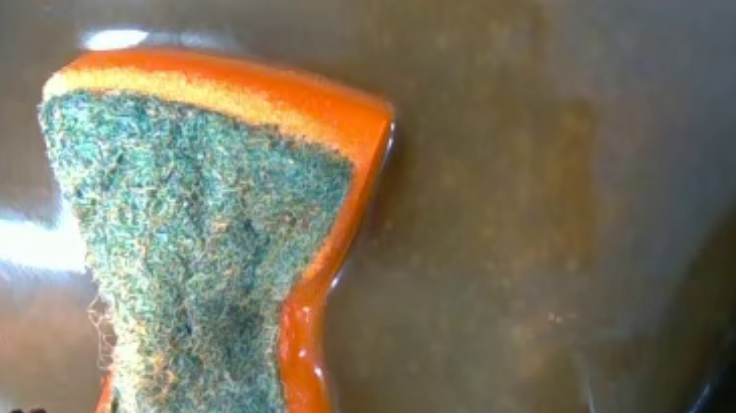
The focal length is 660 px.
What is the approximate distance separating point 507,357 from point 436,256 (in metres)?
0.028

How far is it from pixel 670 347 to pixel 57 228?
13.0 centimetres

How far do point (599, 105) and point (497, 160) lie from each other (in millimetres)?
21

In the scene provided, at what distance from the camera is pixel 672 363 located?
0.136 metres

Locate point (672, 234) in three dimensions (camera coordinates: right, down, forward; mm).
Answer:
(61, 6, 127)

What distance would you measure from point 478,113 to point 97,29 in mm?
72

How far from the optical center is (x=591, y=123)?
0.121m

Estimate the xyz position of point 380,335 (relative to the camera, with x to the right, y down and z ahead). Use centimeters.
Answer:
(0.3, 2.8, 13.9)

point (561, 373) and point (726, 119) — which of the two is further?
point (561, 373)

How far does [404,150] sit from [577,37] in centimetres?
3.8

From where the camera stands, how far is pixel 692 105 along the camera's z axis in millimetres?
119

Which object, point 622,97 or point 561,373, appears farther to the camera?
point 561,373

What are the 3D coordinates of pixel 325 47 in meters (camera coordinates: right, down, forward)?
(-0.008, -0.029, 0.121)

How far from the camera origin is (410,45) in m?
0.119

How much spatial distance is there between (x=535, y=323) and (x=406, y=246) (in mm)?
32

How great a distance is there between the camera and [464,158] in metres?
0.126

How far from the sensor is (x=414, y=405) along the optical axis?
5.70 inches

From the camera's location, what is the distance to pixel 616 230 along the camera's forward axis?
12.8 cm

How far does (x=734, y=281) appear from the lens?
0.128m

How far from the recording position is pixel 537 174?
4.94 inches
